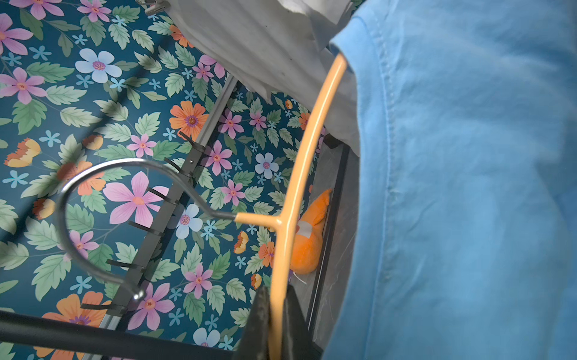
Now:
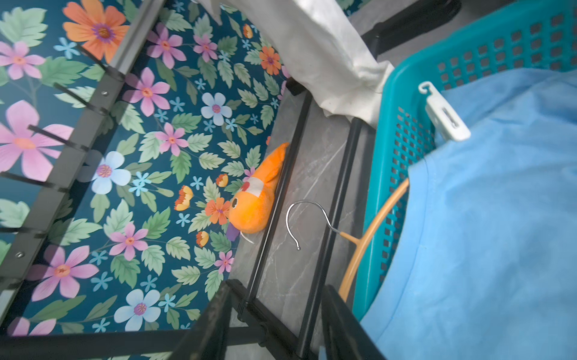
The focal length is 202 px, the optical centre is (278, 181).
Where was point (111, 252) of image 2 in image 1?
[184, 290]
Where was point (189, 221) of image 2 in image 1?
[245, 264]
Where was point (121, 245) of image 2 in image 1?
[192, 283]
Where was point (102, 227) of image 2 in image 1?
[180, 267]
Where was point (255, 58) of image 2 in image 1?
[295, 122]
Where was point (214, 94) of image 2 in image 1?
[264, 154]
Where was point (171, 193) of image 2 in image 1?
[231, 238]
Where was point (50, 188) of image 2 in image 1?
[152, 233]
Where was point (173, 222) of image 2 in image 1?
[232, 264]
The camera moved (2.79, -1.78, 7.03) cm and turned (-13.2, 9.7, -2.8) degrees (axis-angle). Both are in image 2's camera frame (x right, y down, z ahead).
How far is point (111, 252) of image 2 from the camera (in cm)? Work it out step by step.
Same point in image 1: (184, 290)
Lens distortion: small, but non-square pixels can throw off triangulation
Estimated depth ~ 42.6 cm
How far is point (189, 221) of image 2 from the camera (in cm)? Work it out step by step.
Same point in image 1: (245, 264)
Lens distortion: small
Corrected for the turn = (245, 264) rotated by (13.2, -9.7, 2.8) degrees = (209, 213)
Parallax in x = 209 - 189 = 20 px
Pixels from centre = 209 - 278 = -69 px
Depth = (focal length * move right - pixels from centre * move ahead) / parallax = (202 * 2.79 - (-69) * 7.03) / 20 = (563.58 - (-485.07)) / 20 = 1048.65 / 20 = 52.4 cm
